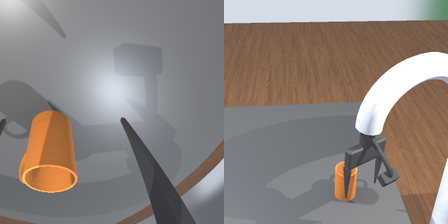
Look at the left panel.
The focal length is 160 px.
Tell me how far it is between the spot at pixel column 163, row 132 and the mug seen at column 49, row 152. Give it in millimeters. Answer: From the spot at pixel column 163, row 132 to the mug seen at column 49, row 152 it is 267 millimeters.
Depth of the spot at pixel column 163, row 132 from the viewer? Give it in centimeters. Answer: The distance from the camera to the spot at pixel column 163, row 132 is 35.7 centimeters.
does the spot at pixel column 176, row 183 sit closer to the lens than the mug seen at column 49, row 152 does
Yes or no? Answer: No.
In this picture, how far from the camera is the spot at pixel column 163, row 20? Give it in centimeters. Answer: The spot at pixel column 163, row 20 sits 21.3 centimeters from the camera.
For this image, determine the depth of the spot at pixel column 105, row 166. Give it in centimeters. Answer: The z-distance from the camera to the spot at pixel column 105, row 166 is 36.5 centimeters.
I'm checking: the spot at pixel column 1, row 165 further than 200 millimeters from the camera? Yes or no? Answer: Yes.
